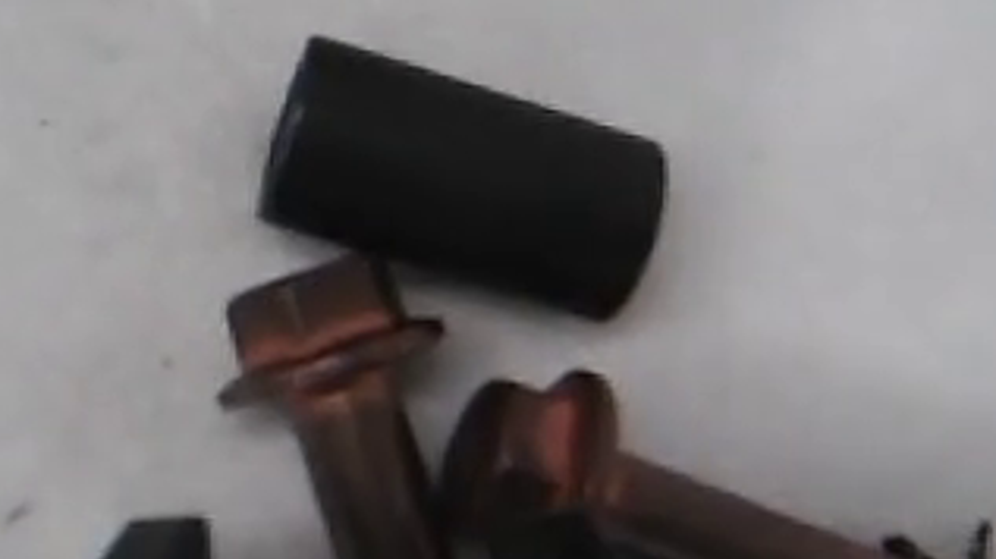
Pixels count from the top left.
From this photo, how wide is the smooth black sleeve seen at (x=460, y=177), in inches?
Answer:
0.7 inches
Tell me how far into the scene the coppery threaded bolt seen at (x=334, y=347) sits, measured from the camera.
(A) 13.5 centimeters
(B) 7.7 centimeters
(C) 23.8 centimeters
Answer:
A
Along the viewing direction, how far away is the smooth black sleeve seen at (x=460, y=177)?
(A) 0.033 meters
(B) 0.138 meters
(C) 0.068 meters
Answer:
B
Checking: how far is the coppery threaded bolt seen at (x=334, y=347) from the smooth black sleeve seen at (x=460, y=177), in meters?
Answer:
0.019 meters
